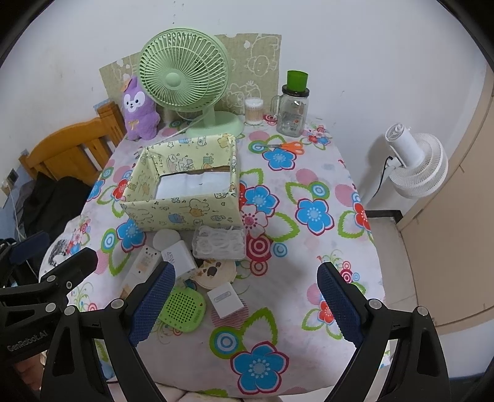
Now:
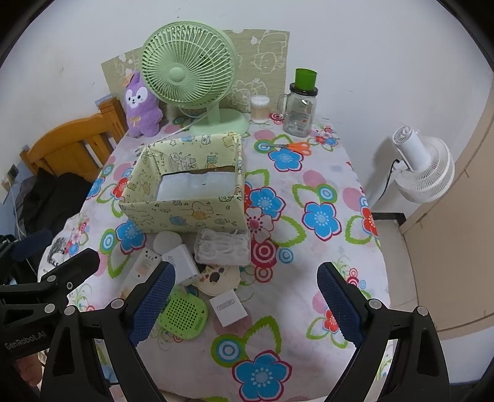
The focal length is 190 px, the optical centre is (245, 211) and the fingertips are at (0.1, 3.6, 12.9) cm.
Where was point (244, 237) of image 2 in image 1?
[239, 232]
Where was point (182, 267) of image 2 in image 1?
[180, 262]
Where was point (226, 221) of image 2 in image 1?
[222, 217]
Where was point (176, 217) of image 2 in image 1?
[175, 214]
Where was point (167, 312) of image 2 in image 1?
[167, 306]
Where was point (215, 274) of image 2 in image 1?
[212, 268]
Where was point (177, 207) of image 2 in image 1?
[175, 204]
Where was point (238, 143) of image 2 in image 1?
[232, 143]
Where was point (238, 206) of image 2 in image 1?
[233, 202]
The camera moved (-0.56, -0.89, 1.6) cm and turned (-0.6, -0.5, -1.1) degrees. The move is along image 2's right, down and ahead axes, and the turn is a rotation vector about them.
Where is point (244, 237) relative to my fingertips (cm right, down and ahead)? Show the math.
Same point in image 1: (239, 232)
Lens distortion: small
With the camera's turn undone = (239, 232) rotated by (0.6, 0.5, 1.1) degrees = (240, 230)
Shift in y = 230 - 237 = -7 px, too small to triangulate
Estimated depth ~ 29.9 cm
Right of the camera = (x - centre x) * depth / focal length = (244 - 245) * 29.9 / 190 = -0.2 cm
Down from the camera = (y - centre y) * depth / focal length = (237 - 211) * 29.9 / 190 = 4.1 cm
Offset = (right, down, depth) - fingertips = (-0.2, 4.1, 29.9) - (0.1, 3.6, 12.9) = (-0.3, 0.5, 17.0) cm
Between the fingers? no
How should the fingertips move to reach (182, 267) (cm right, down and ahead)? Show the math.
Same point in image 1: (180, 262)
Lens distortion: small
With the camera's turn undone = (180, 262) rotated by (0.6, 0.5, 1.1) degrees = (181, 258)
Shift in y = 258 - 267 = -9 px, too small to triangulate
Estimated depth ~ 26.1 cm
Right of the camera ~ -9.3 cm
Down from the camera ~ 8.1 cm
Offset = (right, down, depth) - fingertips = (-9.3, 8.1, 26.1) - (0.1, 3.6, 12.9) = (-9.4, 4.5, 13.2) cm
Between the fingers? no
